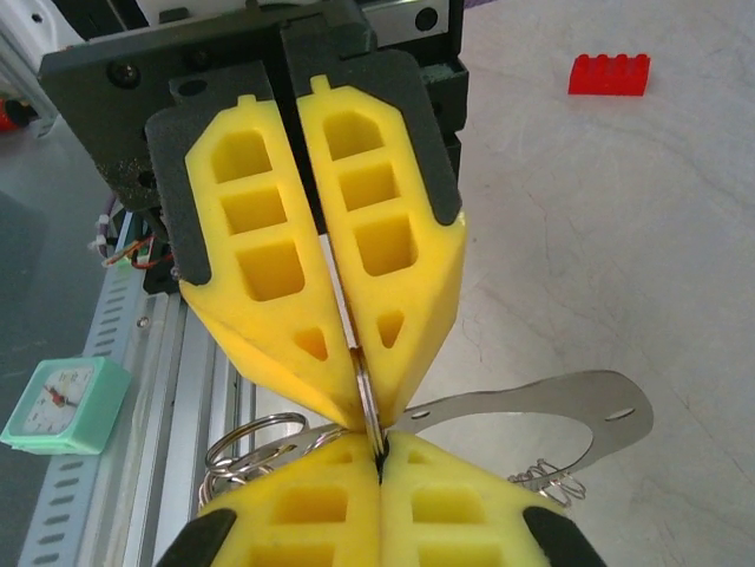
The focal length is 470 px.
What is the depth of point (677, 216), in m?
0.328
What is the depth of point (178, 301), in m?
0.385
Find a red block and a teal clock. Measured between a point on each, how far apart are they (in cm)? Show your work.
Red block: pixel (608, 73), depth ~ 41.3 cm
Teal clock: pixel (65, 405), depth ~ 31.1 cm
Gap in the image plane ~ 50.0 cm
Depth gap = 41.3 - 31.1 = 10.2 cm
Distance = sqrt(gap in the image plane**2 + depth gap**2) = sqrt(50.0**2 + 10.2**2) = 51.0 cm
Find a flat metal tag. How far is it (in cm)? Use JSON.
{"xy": [555, 408], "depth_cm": 26.9}
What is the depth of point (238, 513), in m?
0.063
